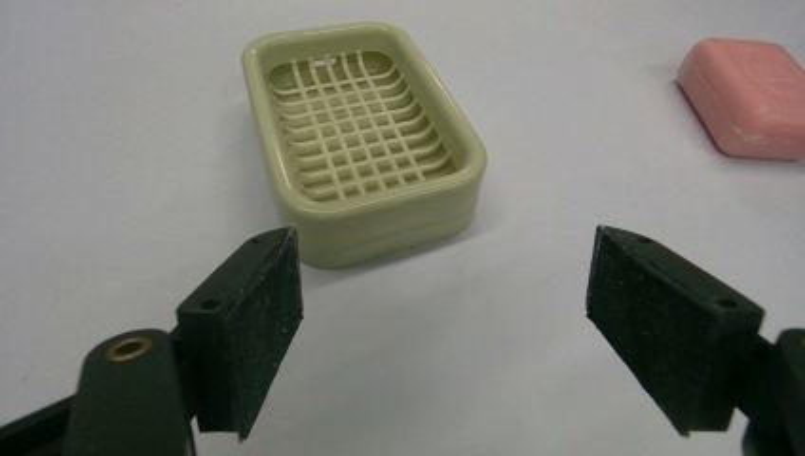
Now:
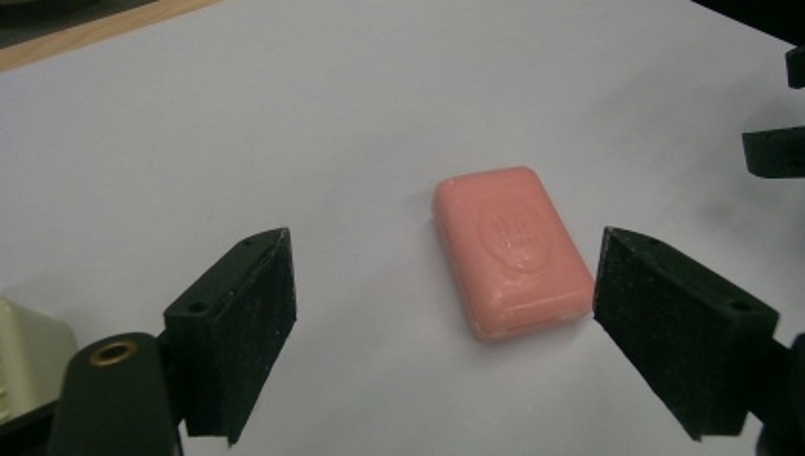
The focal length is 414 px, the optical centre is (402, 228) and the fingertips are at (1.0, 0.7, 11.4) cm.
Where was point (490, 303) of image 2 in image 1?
[756, 112]
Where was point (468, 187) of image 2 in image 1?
[728, 44]
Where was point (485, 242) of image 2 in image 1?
[750, 76]
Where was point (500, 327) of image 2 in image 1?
[760, 130]
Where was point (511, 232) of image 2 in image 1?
[771, 75]
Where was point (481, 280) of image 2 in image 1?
[746, 98]
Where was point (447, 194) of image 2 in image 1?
[709, 47]
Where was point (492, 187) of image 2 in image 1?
[749, 48]
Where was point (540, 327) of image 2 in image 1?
[790, 144]
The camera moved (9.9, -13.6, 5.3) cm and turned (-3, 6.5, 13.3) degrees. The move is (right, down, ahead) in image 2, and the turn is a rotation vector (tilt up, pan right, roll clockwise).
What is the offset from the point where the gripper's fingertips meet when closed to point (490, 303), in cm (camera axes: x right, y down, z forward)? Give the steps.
Same point in image 1: (756, 112)
Lens distortion: small
Corrected for the turn = (756, 112) rotated by (3, -6.5, -13.3) degrees = (653, 30)
Disparity in y = 30 − 303 = -273 px
Pixels from centre = 30 − 228 = -198 px
Depth = (focal length × move down − pixels from centre × move ahead) / disparity = (414 × (-13.6) − (-198) × 5.3) / (-273) = (-5630.4 − (-1049.4)) / (-273) = -4581 / (-273) = 16.8 cm
Right of the camera = (x − centre x) × depth / focal length = (490 − 402) × 16.8 / 414 = 3.6 cm
Down from the camera = (y − centre y) × depth / focal length = (303 − 228) × 16.8 / 414 = 3.0 cm
Offset = (right, down, depth) − fingertips = (3.6, 3.0, 16.8) − (1.0, 0.7, 11.4) = (2.6, 2.3, 5.4) cm
Between the fingers? no
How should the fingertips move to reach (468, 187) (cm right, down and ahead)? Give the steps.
Same point in image 1: (728, 44)
Lens distortion: small
Corrected for the turn = (728, 44) rotated by (3, -6.5, -13.3) degrees = (617, -30)
Disparity in y = -30 − 187 = -217 px
Pixels from centre = -30 − 228 = -258 px
Depth = (focal length × move down − pixels from centre × move ahead) / disparity = (414 × (-13.6) − (-258) × 5.3) / (-217) = (-5630.4 − (-1367.4)) / (-217) = -4263 / (-217) = 19.6 cm
Right of the camera = (x − centre x) × depth / focal length = (468 − 402) × 19.6 / 414 = 3.1 cm
Down from the camera = (y − centre y) × depth / focal length = (187 − 228) × 19.6 / 414 = -1.9 cm
Offset = (right, down, depth) − fingertips = (3.1, -1.9, 19.6) − (1.0, 0.7, 11.4) = (2.1, -2.6, 8.2) cm
Between the fingers? no
